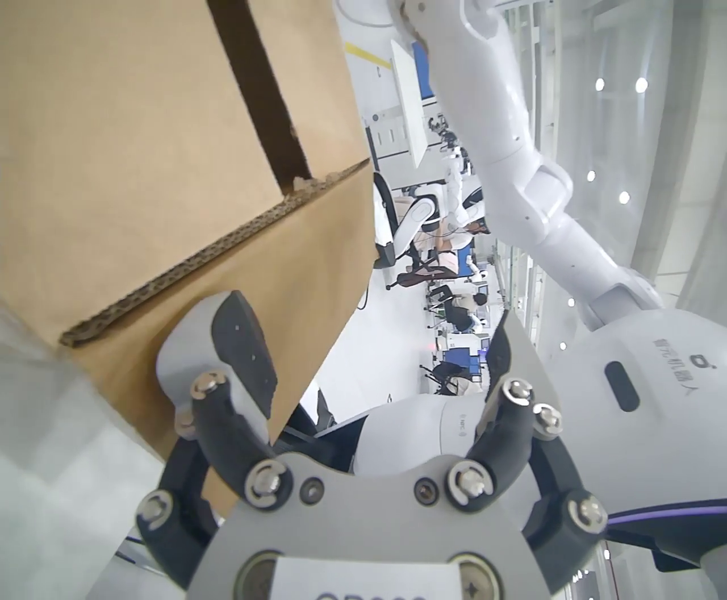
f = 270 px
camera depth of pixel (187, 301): 4 inches
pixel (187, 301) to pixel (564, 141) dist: 277 inches
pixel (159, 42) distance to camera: 3 inches
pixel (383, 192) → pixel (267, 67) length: 79 inches
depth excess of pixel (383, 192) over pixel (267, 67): 74 inches
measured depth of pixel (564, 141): 201 inches
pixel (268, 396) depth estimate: 4 inches
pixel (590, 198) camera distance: 212 inches
